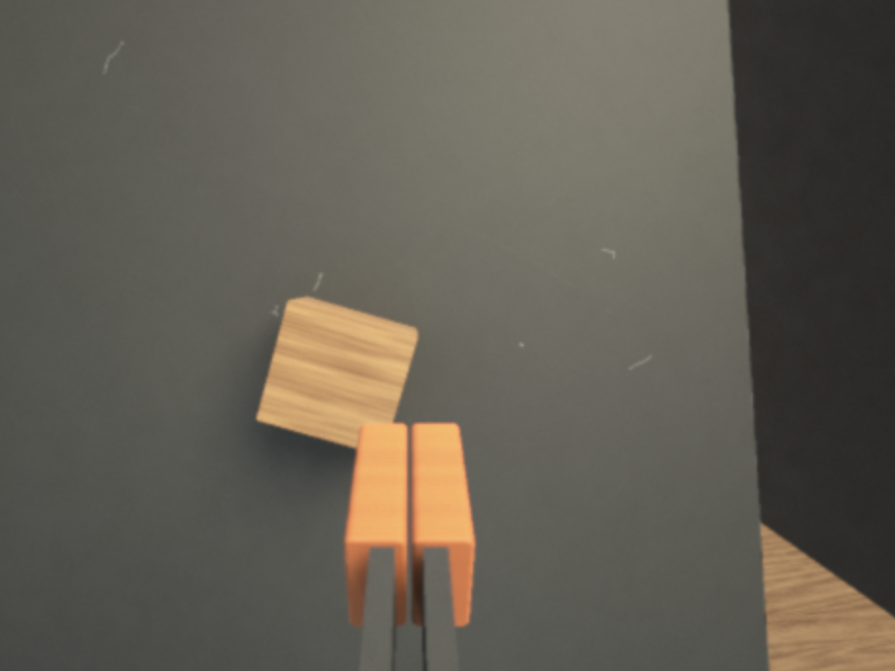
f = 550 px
[request] Left/right offset of the block with respect to the end effector? Tell me briefly.
[reply] Roughly 3.0 cm left.
[request] Tell me the gap between the fingertips and the surface at (608,209). Answer in a sentence.
[reply] It measures 19.0 cm.
[request] how to center the jaws on the surface at (549,212)? left or right, up or down, how much
Answer in a sentence.
[reply] Jog 6.6 cm right and 1.6 cm up.
[request] Does the surface at (358,300) lie on the left-hand or right-hand side of the gripper? Answer in a sentence.
[reply] The answer is left.
[request] If the gripper moves 8 cm in the direction it points, is it still short of the block, or not? Return a boolean.
[reply] true
